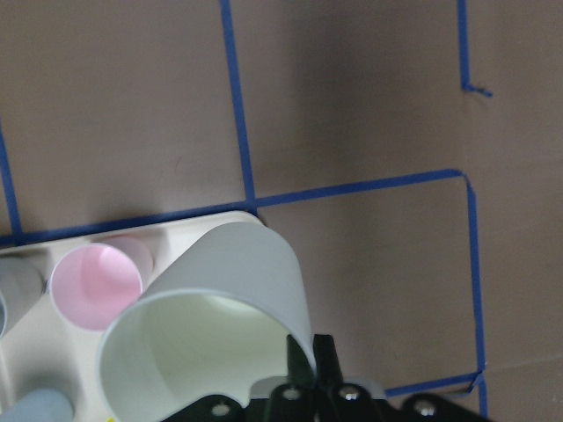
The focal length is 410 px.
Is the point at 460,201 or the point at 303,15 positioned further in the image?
the point at 460,201

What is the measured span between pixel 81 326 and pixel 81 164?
161 mm

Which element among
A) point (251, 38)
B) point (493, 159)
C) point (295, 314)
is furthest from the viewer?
point (493, 159)

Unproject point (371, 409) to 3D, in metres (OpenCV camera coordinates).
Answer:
(0.023, 0.052, 0.107)

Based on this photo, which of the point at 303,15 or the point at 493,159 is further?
the point at 493,159

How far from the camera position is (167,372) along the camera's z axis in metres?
0.178

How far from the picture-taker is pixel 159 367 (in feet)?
0.578

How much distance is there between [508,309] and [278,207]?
0.293 metres

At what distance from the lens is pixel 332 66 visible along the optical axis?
41.6 cm

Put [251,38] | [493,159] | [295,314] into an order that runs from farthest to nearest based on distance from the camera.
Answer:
1. [493,159]
2. [251,38]
3. [295,314]

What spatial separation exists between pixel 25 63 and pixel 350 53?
1.047 ft

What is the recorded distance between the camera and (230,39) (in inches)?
15.93

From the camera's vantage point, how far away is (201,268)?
0.502 feet

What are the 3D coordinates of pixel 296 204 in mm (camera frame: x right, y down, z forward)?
(13, -9, 433)

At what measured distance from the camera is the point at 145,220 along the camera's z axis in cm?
42.3

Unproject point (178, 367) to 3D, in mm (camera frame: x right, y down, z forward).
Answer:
(-47, 69, 182)

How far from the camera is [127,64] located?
401mm

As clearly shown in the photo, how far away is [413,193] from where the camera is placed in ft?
1.450

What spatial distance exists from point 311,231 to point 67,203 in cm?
25.3

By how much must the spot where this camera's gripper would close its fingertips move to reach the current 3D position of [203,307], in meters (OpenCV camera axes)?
(-0.053, -0.009, 0.048)

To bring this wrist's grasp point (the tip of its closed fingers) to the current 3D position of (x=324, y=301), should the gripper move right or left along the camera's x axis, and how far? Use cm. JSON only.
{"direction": "right", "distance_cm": 3.2}

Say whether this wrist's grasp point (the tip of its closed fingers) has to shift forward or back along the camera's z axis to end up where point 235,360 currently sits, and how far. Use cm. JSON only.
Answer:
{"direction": "forward", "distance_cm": 3.3}

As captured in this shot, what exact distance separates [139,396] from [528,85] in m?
0.470

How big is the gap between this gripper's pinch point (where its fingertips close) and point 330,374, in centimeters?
3.4

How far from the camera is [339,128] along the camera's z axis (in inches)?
16.78

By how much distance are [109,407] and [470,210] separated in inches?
16.20
